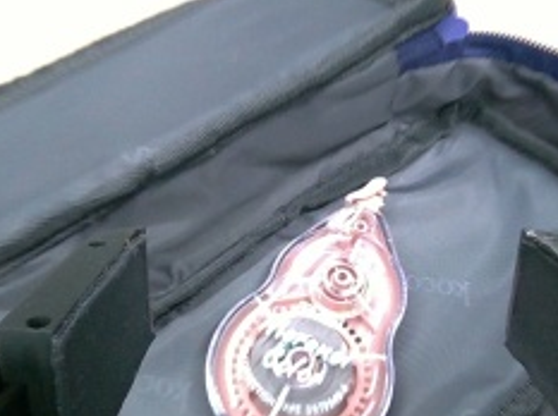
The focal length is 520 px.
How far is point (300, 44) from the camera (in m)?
0.176
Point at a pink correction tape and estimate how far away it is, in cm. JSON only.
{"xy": [300, 369], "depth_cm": 15.3}
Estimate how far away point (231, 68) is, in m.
0.176
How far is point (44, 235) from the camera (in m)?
0.142
